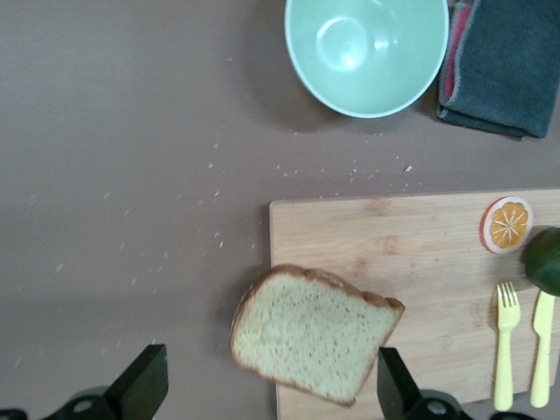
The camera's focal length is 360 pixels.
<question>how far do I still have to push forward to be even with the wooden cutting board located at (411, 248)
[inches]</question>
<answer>Projected onto the approach axis, the distance from the fingertips to the wooden cutting board located at (411, 248) comes to 7.0 inches.</answer>
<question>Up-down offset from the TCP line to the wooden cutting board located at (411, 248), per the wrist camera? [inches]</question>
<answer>In the end effector's frame, the wooden cutting board located at (411, 248)'s up/down displacement from the approach line is 0.7 inches up.</answer>
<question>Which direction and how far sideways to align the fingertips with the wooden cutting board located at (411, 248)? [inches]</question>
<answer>With respect to the gripper tips, the lateral displacement of the wooden cutting board located at (411, 248) is 4.7 inches right.</answer>
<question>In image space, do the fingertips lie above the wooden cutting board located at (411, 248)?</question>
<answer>No.</answer>
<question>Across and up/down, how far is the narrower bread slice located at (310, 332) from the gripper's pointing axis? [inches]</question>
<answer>To line the gripper up with the narrower bread slice located at (310, 332) in its own frame, it should move 0.9 inches right and 2.1 inches down.</answer>
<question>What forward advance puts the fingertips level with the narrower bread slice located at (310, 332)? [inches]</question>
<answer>Depth-wise, along the approach, the narrower bread slice located at (310, 332) lies in front of the fingers by 5.8 inches.</answer>
